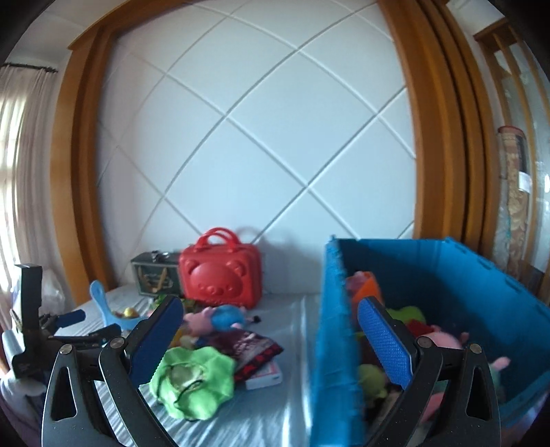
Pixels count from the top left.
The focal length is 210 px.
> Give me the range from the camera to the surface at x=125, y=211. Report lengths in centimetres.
Approximately 84.5 cm.
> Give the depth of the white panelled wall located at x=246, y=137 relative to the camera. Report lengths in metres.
Looks like 0.725 m.
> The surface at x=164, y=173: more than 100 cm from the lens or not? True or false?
False
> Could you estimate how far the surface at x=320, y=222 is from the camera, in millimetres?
The surface at x=320, y=222 sits about 776 mm away.
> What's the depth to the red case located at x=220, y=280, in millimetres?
Around 681 mm.
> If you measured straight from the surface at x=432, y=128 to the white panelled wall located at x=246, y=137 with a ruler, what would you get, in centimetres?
Looks like 70.0 cm.
